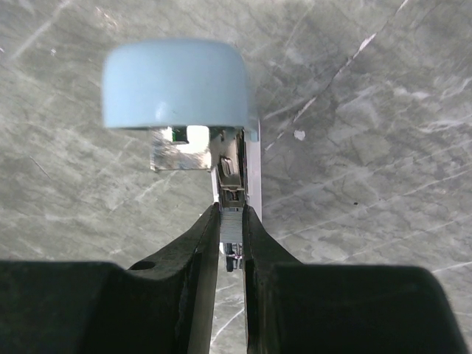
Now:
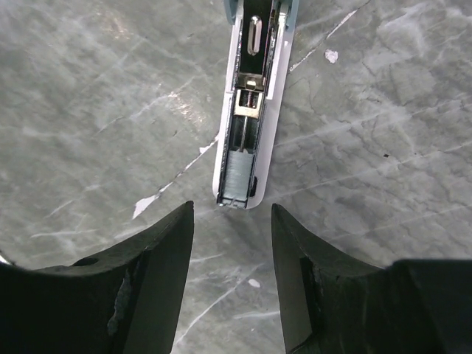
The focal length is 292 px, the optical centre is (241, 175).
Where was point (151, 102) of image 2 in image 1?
[151, 185]
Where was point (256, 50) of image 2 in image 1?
[232, 173]
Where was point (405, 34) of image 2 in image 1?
[360, 112]
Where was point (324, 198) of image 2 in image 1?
[309, 238]
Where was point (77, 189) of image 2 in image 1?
[103, 254]
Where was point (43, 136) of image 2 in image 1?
[64, 219]
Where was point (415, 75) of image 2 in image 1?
[373, 142]
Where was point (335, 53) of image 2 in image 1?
[303, 132]
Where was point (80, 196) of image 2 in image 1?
[107, 258]
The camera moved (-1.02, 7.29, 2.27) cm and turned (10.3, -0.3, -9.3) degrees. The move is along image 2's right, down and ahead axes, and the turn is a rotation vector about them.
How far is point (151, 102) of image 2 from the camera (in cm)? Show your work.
Same point in image 1: (151, 185)
Lens distortion: small
Without the rotation = (151, 185) rotated by (-10.3, 0.3, 9.3) degrees = (146, 223)
Shift in y = 223 - 102 = 121 px
Pixels from centre = 223 - 175 = 48 px
Depth = (focal length * move down - pixels from centre * move ahead) / shift = (292 * 7.29 - 48 * 2.27) / 121 = (2128.68 - 108.96) / 121 = 2019.72 / 121 = 16.7 cm
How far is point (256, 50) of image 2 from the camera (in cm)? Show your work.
Same point in image 1: (232, 173)
Lens distortion: small
Without the rotation = (232, 173) rotated by (-10.3, 0.3, 9.3) degrees = (230, 224)
Shift in y = 224 - 50 = 174 px
Pixels from centre = 224 - 175 = 49 px
Depth = (focal length * move down - pixels from centre * move ahead) / shift = (292 * 7.29 - 49 * 2.27) / 174 = (2128.68 - 111.23) / 174 = 2017.45 / 174 = 11.6 cm
